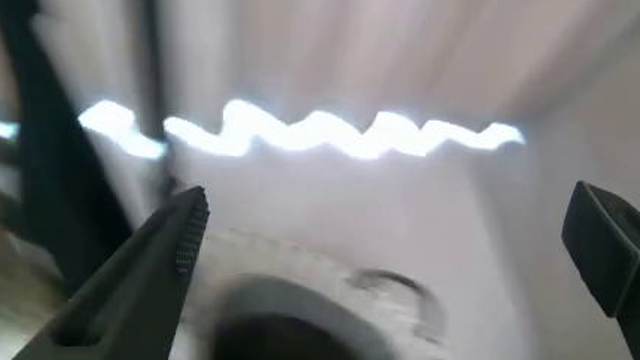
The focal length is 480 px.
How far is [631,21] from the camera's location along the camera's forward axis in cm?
106.5

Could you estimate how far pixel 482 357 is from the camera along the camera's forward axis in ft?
4.03

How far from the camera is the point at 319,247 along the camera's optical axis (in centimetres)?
129.3

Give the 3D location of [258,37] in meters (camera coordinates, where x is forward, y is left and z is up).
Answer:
(1.249, 0.155, 0.358)

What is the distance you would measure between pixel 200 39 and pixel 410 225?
74.5 cm

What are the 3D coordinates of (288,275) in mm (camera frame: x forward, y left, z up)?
(885, 59, -178)

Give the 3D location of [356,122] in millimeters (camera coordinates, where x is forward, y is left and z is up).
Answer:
(1520, -115, 178)

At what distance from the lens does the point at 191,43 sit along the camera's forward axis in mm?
1164

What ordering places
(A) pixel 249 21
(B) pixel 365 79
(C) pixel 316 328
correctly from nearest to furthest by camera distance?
(C) pixel 316 328 < (A) pixel 249 21 < (B) pixel 365 79

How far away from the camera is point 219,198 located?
1.30m

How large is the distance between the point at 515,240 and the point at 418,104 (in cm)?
51.0

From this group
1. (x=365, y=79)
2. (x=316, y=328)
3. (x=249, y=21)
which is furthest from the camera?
(x=365, y=79)

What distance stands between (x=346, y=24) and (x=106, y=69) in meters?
0.62

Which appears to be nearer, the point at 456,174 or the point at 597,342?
the point at 597,342

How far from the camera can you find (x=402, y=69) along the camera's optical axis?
138.5cm

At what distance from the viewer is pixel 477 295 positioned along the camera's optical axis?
132.0 centimetres

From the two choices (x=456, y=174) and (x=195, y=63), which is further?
(x=456, y=174)

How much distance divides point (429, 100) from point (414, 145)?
0.479ft

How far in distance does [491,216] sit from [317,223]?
1.805 ft

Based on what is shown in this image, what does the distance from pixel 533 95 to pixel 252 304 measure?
1005 mm

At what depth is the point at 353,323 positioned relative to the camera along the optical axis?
3.036 feet

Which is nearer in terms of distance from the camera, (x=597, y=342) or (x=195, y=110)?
(x=597, y=342)

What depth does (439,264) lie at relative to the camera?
1.35 meters
